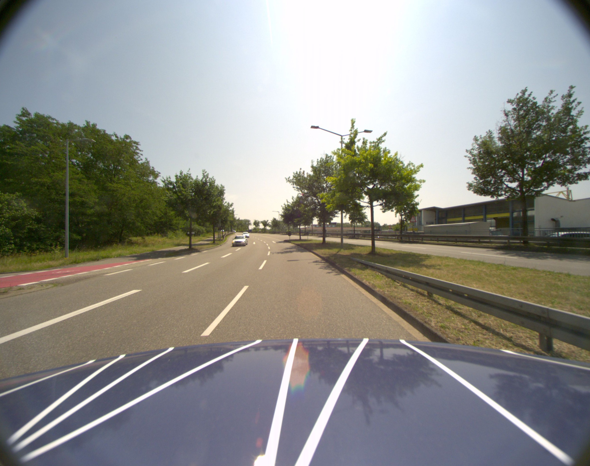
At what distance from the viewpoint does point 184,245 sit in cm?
2842

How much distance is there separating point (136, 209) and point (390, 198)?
2761 centimetres

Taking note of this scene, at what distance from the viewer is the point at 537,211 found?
78.6 feet

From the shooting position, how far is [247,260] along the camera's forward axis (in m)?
13.5

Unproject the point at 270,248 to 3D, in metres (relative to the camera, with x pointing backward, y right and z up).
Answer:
(-22.80, -2.79, -1.40)

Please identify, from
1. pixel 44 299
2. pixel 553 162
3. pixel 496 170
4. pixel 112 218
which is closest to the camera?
pixel 44 299

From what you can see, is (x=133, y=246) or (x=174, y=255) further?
(x=133, y=246)

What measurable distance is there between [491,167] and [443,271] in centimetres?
1102

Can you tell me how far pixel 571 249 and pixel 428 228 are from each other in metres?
13.4

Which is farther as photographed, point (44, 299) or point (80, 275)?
point (80, 275)

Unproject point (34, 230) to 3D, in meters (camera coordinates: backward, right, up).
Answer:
(-16.09, -20.29, 0.38)

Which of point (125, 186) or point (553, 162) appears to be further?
point (125, 186)

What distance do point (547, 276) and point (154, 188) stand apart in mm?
34912

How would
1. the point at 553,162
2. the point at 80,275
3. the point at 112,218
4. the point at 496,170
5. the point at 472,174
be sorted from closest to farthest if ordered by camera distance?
the point at 80,275, the point at 553,162, the point at 496,170, the point at 472,174, the point at 112,218

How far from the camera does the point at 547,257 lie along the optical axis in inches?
414

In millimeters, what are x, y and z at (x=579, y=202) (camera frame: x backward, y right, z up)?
(-25008, 34158, 3943)

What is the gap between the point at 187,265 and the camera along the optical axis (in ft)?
39.3

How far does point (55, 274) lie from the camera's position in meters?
10.6

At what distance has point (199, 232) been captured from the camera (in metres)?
51.7

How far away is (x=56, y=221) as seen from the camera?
68.9 ft

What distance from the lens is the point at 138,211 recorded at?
24216 mm

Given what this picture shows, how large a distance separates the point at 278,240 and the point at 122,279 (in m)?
28.5

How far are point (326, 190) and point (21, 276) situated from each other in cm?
2116
